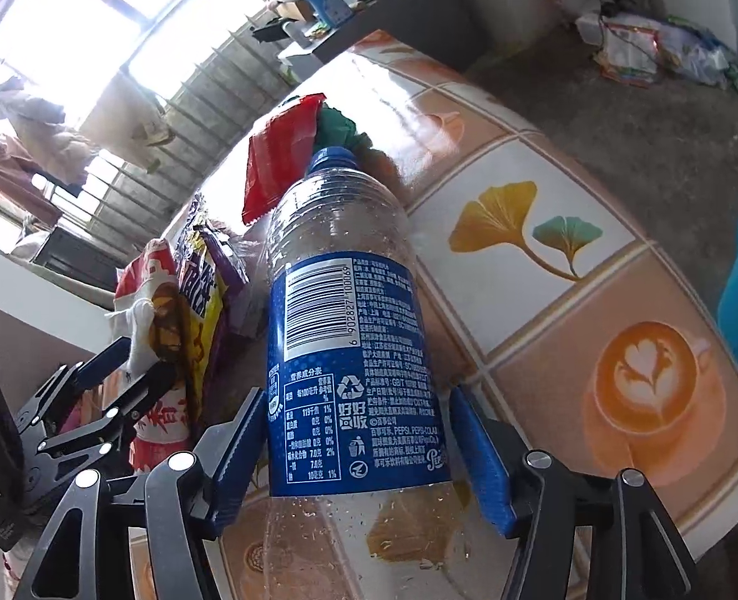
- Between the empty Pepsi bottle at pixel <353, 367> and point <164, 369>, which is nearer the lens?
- I'd say the empty Pepsi bottle at pixel <353, 367>.
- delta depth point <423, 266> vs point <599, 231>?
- By about 4.8 cm.
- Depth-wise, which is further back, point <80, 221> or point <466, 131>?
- That's point <80, 221>.
